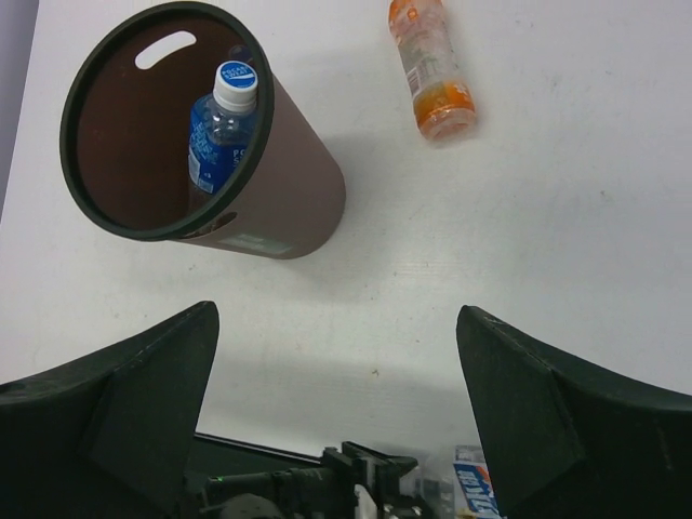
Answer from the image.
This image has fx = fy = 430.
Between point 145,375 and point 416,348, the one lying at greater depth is point 416,348.
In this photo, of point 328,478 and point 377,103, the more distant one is point 377,103.
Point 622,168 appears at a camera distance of 44.3 centimetres.
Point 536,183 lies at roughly 46.7 centimetres from the camera.
